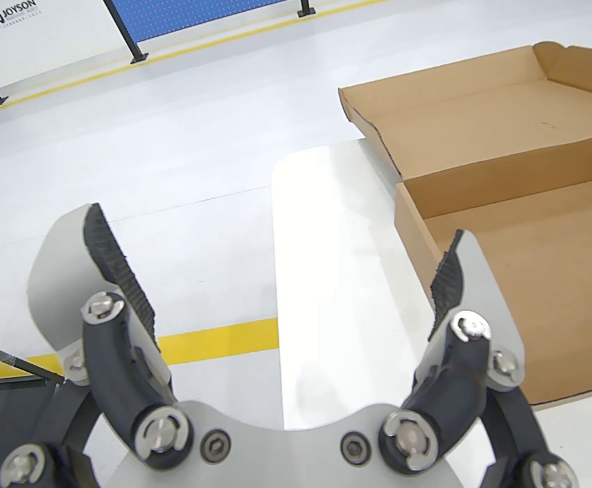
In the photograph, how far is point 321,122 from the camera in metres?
1.629

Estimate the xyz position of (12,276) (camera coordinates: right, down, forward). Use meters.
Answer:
(-1.203, 0.143, 1.325)

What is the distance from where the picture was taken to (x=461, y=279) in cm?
10.6

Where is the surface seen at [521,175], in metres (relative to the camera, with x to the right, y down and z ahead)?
(0.243, -0.073, 0.354)

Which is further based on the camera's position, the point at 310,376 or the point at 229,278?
the point at 229,278

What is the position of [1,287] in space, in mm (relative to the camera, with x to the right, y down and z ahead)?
(-1229, 187, 1299)

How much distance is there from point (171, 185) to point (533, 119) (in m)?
1.434

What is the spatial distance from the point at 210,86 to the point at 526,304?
2.182 metres

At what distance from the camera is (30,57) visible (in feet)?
7.705

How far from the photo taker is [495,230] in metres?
0.357

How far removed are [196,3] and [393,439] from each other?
308.4 cm

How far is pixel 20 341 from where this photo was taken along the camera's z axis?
1134mm

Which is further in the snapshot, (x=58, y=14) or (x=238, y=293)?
(x=58, y=14)

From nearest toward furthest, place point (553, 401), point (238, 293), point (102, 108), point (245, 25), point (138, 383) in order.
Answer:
point (138, 383) < point (553, 401) < point (238, 293) < point (102, 108) < point (245, 25)

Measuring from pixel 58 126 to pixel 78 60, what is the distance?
0.880m

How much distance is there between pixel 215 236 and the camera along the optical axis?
1303mm

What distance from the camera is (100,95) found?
2226mm

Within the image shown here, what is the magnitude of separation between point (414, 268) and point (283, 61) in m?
2.141

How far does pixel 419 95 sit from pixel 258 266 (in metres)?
0.835

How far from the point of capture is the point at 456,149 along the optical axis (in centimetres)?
36.5

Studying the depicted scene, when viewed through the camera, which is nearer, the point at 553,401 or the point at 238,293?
the point at 553,401

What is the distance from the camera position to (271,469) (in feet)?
0.186

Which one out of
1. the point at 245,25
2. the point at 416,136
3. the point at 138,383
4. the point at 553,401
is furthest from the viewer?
the point at 245,25
